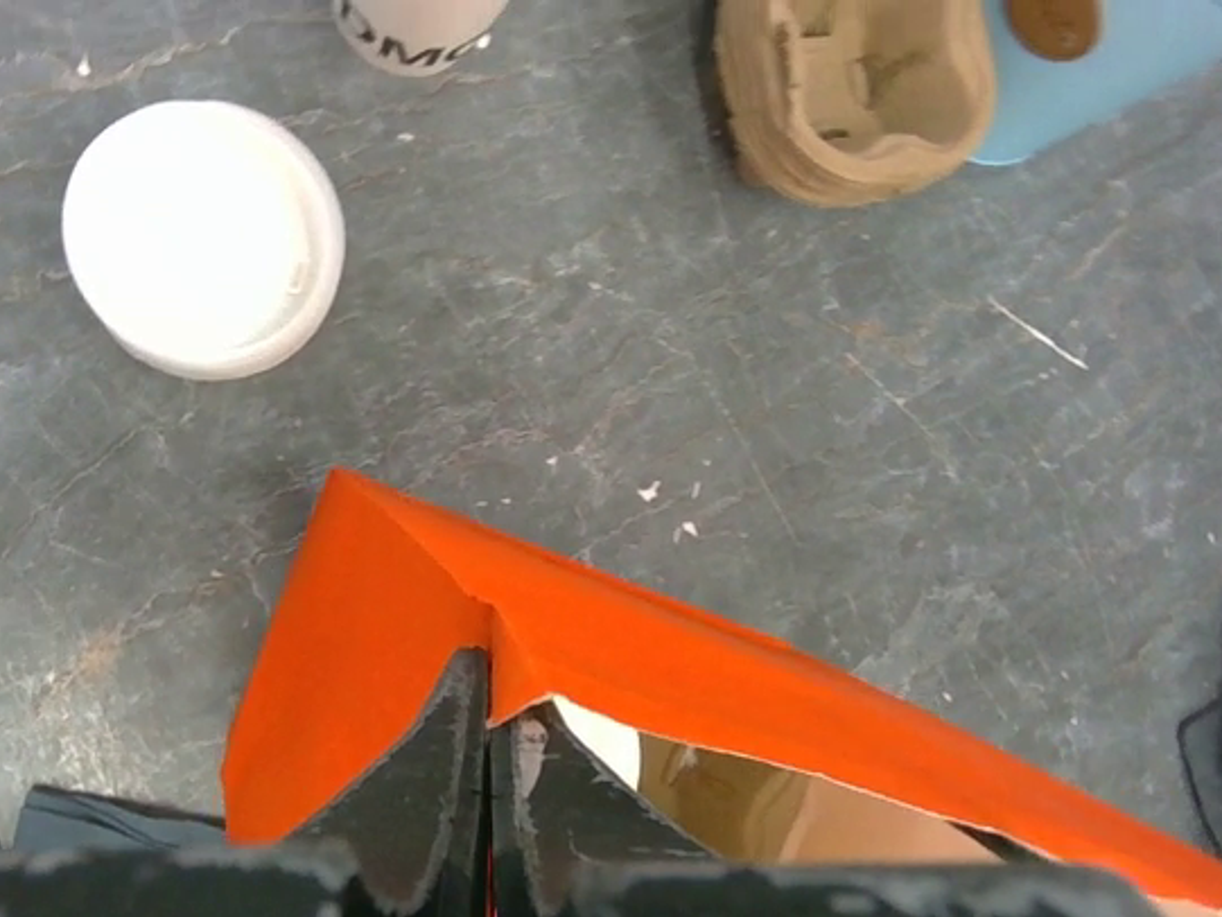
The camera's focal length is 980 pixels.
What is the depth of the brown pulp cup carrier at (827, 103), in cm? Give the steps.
Physical span ≈ 10.9 cm
Endpoints: (728, 103), (992, 103)
Apparent span = 992 - 728 = 264 px
Depth = focal length × physical span / apparent span = 980 × 10.9 / 264 = 40.5 cm
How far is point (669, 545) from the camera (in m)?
0.429
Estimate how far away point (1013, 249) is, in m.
0.487
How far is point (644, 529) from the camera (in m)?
0.426
